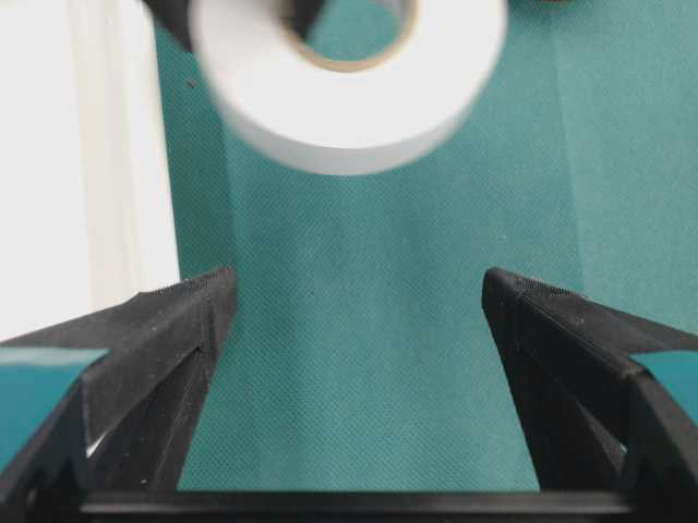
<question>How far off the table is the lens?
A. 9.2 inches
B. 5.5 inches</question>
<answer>A</answer>
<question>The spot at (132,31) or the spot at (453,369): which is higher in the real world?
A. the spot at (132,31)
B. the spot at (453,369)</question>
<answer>A</answer>
